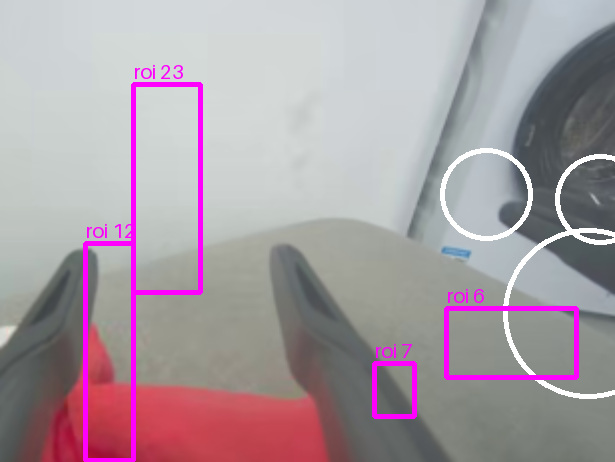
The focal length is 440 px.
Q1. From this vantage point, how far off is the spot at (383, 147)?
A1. 0.977 m

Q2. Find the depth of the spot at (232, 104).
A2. 0.643 m

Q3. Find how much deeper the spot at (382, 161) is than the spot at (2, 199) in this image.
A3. 0.547 m

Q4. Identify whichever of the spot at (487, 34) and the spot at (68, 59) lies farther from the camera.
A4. the spot at (487, 34)

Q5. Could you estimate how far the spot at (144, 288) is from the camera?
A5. 0.390 m

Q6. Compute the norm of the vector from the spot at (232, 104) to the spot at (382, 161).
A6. 0.437 m

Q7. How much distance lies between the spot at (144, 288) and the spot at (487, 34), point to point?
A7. 0.800 m

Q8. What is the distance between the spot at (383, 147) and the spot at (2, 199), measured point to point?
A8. 0.743 m

